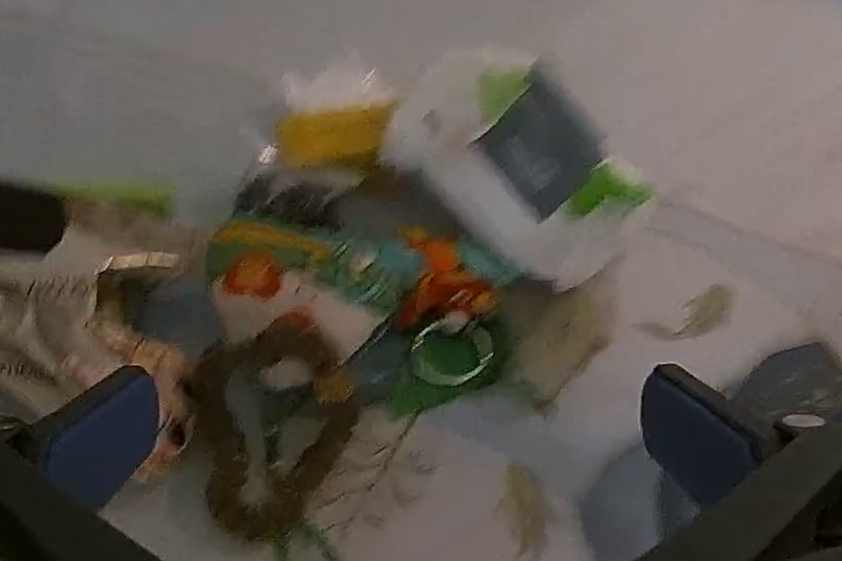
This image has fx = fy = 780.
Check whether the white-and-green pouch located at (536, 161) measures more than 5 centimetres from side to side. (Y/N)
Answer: Y
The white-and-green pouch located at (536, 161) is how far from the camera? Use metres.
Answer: 0.313 metres
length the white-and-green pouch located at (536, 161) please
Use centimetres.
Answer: 11.4 centimetres
